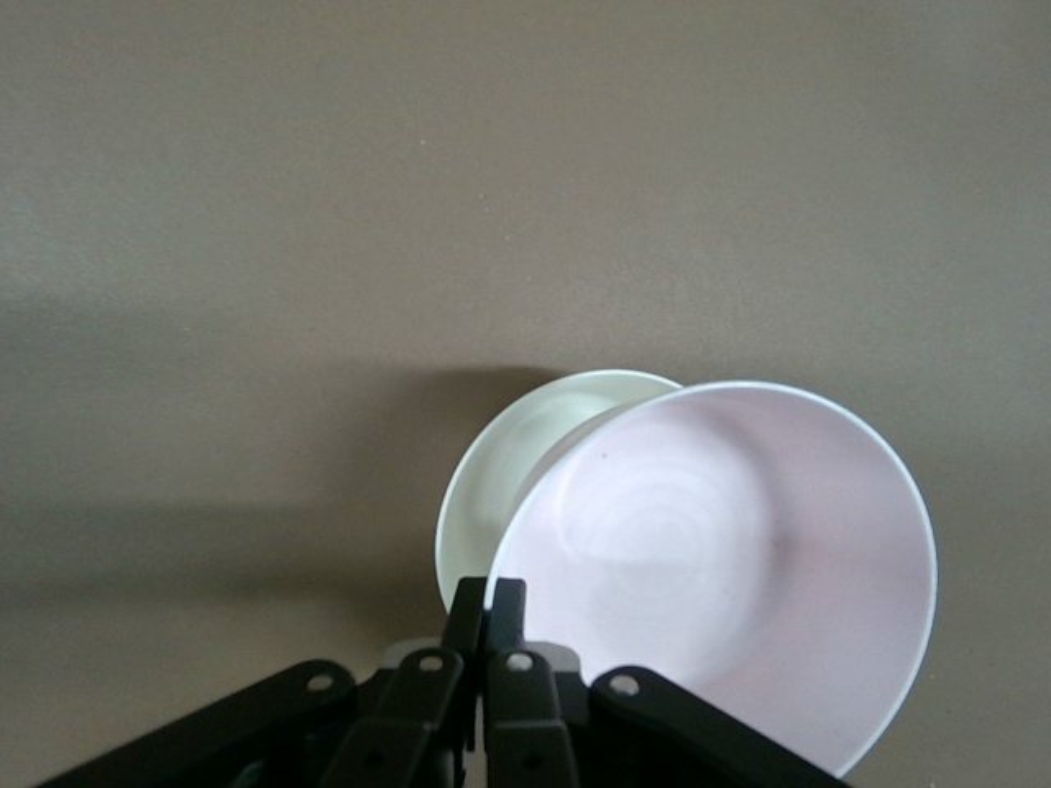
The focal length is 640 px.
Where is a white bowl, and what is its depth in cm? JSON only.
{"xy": [480, 504], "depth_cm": 23.6}
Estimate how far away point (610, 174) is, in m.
0.24
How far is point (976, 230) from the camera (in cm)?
29.1
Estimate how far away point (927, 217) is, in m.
0.28
